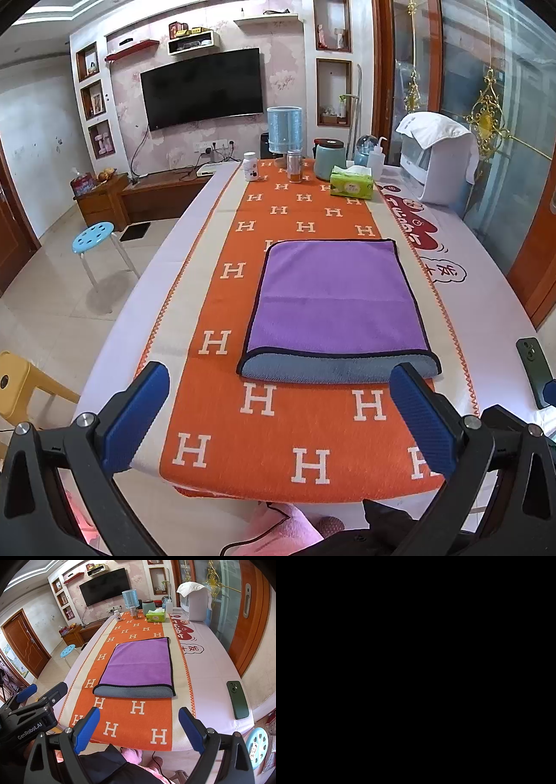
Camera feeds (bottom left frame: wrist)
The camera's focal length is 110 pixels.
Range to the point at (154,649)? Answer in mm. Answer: ~498 millimeters
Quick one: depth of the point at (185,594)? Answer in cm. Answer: ~51.2 centimeters
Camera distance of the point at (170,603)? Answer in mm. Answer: ~744 millimeters
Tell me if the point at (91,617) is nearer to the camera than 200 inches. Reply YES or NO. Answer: YES
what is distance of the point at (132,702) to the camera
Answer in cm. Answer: ~34.5 centimeters
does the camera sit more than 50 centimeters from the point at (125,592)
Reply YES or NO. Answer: YES
